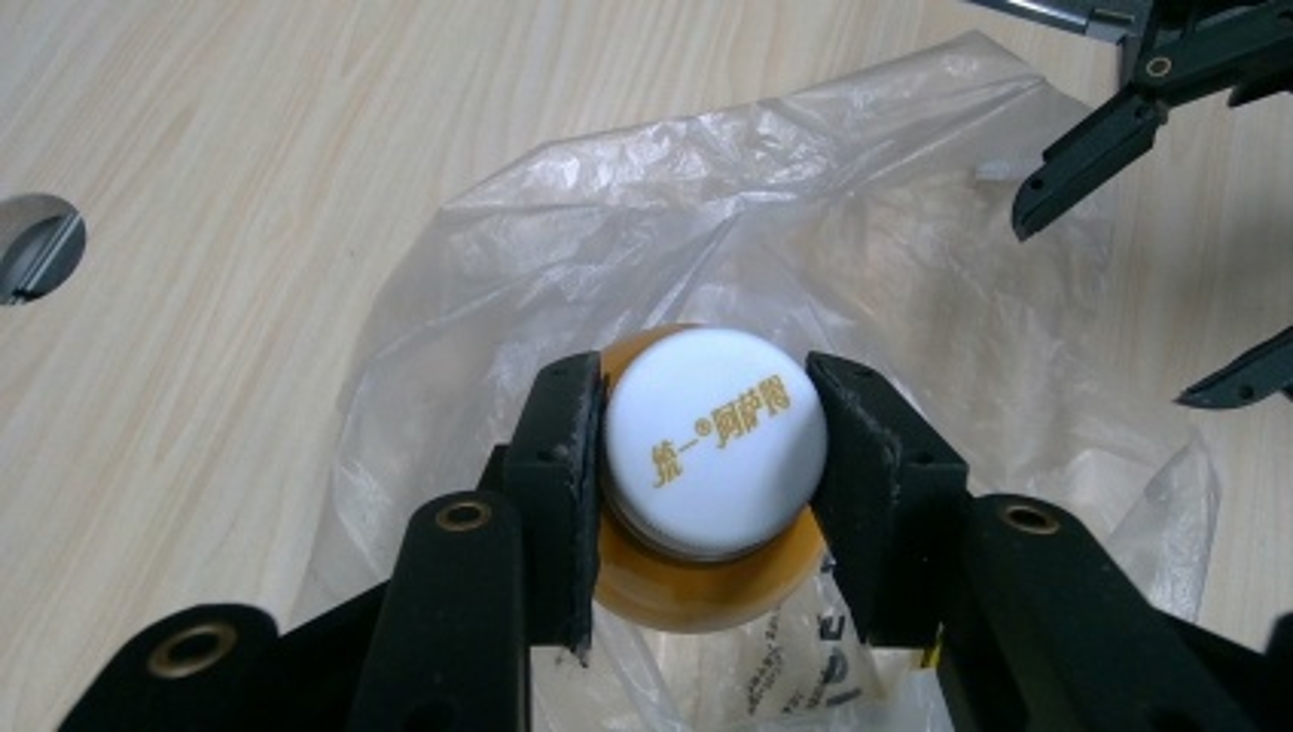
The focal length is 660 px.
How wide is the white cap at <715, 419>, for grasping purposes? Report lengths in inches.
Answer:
1.2in.
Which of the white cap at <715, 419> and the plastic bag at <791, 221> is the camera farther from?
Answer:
The plastic bag.
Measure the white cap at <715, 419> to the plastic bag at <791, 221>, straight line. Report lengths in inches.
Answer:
8.0in.
